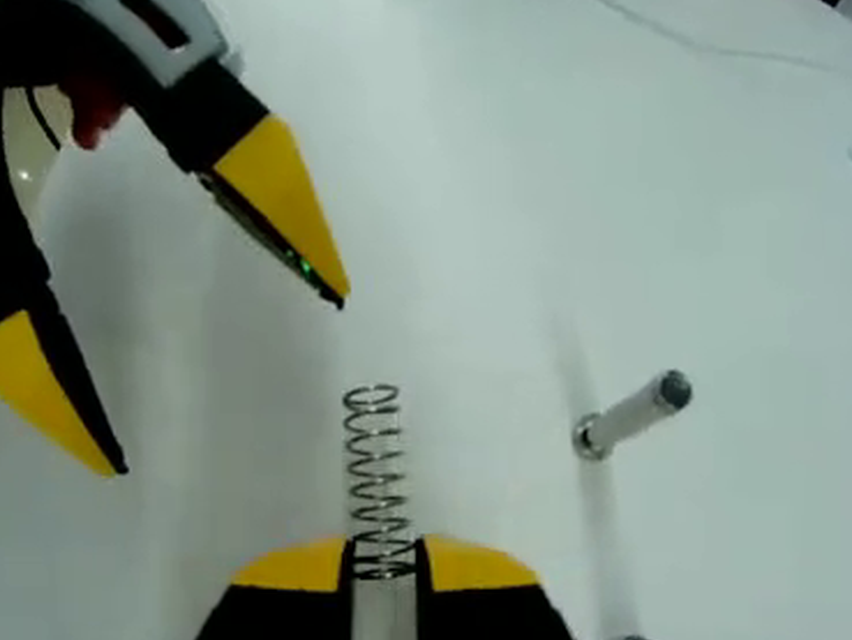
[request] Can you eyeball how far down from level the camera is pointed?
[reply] About 64°.
